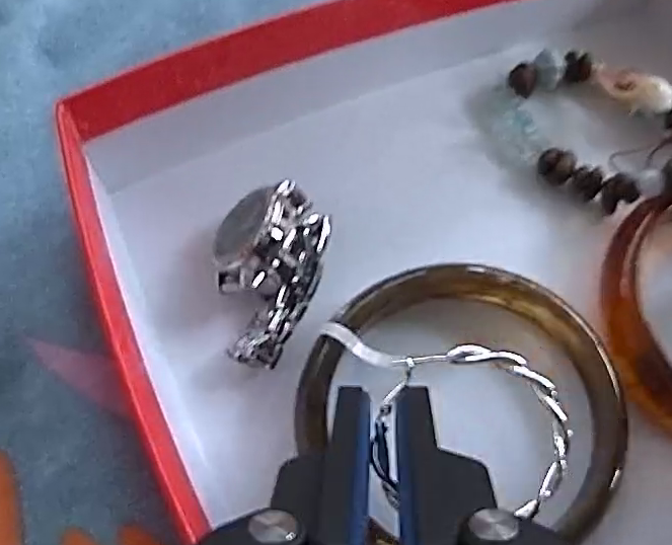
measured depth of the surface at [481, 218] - 6.3 inches
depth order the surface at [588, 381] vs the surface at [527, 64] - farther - the surface at [527, 64]
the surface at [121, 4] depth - 7.6 inches
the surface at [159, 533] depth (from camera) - 4.9 inches
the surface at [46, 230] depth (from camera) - 6.0 inches
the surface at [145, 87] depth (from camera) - 5.4 inches
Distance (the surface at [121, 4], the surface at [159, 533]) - 6.6 inches
